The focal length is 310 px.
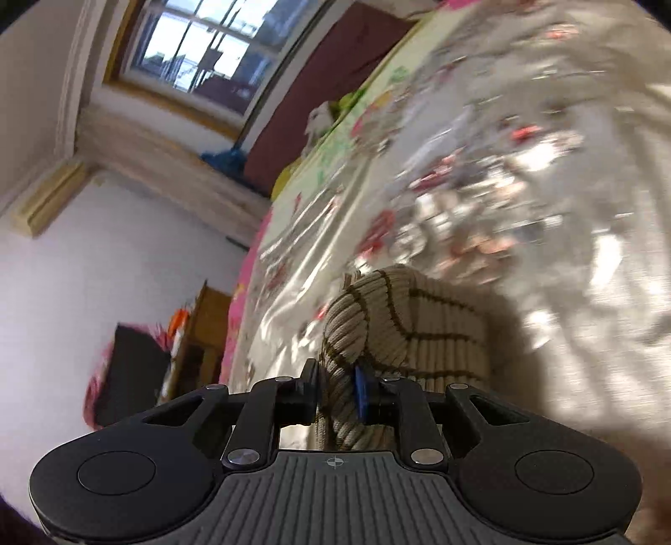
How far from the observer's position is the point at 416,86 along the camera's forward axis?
576mm

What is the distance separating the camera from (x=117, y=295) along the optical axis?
174.1 cm

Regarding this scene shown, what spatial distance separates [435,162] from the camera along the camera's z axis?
1.315 ft

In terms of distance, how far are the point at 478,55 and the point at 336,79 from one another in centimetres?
150.2

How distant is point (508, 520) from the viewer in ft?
0.12

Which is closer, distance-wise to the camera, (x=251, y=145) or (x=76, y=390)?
(x=76, y=390)

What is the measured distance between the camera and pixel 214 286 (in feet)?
7.41

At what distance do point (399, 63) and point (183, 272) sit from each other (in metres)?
2.01

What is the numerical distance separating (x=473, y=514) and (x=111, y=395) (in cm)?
190.9

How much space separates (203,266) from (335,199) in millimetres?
1897

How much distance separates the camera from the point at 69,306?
4.912ft

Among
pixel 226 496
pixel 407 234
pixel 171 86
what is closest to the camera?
pixel 226 496

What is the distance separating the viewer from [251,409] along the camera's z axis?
0.07 m

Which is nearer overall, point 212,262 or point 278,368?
point 278,368

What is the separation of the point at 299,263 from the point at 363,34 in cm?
159.9

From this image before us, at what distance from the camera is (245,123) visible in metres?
2.09

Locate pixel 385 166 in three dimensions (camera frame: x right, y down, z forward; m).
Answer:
(0.090, -0.235, 0.553)

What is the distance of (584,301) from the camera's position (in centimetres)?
17.0

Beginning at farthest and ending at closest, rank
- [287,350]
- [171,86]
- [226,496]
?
[171,86] → [287,350] → [226,496]

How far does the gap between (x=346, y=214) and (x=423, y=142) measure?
21.6 cm

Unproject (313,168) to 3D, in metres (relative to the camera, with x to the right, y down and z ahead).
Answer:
(-0.085, -0.443, 1.075)

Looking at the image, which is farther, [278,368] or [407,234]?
[278,368]

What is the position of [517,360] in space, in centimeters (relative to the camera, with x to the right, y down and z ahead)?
(13.6, 5.2, 20.5)
